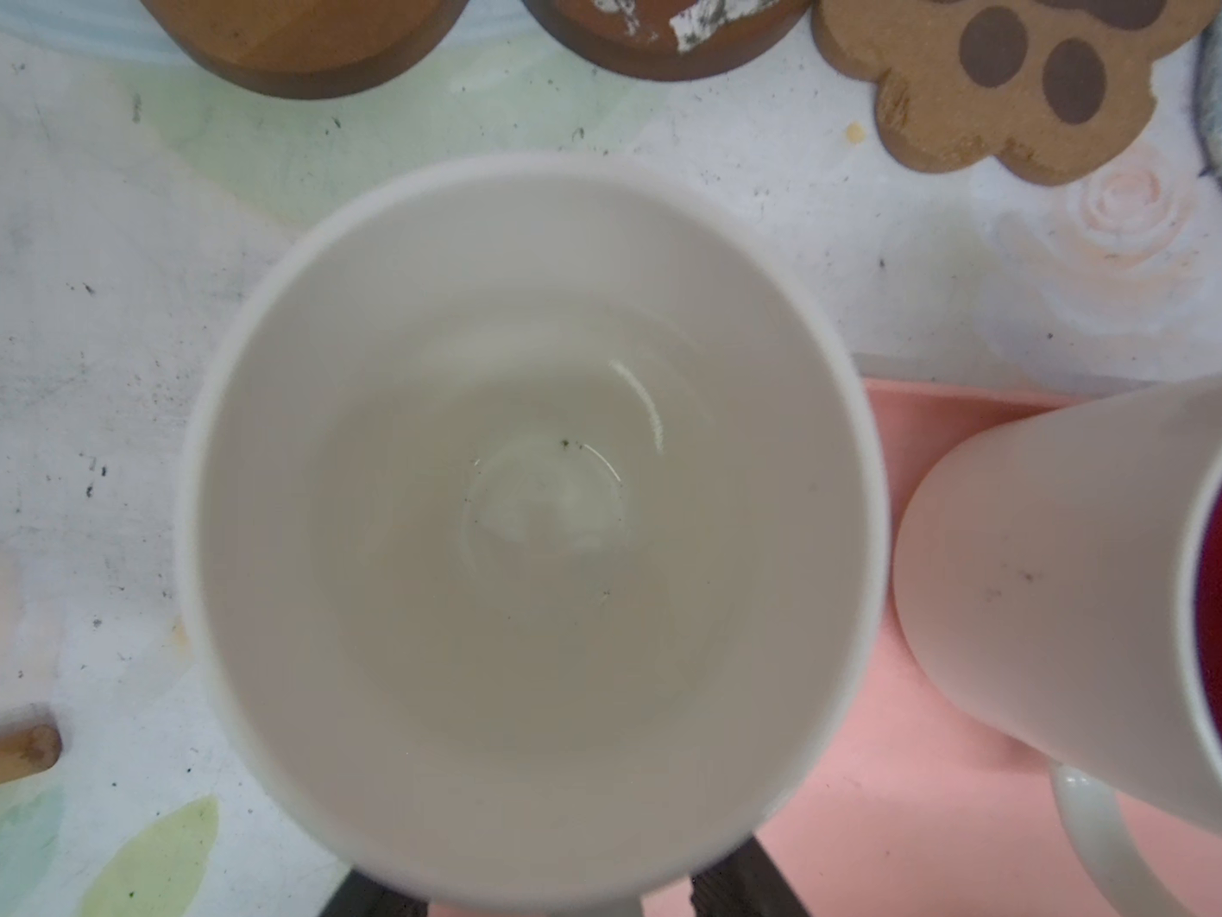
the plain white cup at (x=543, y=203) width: 8 centimetres
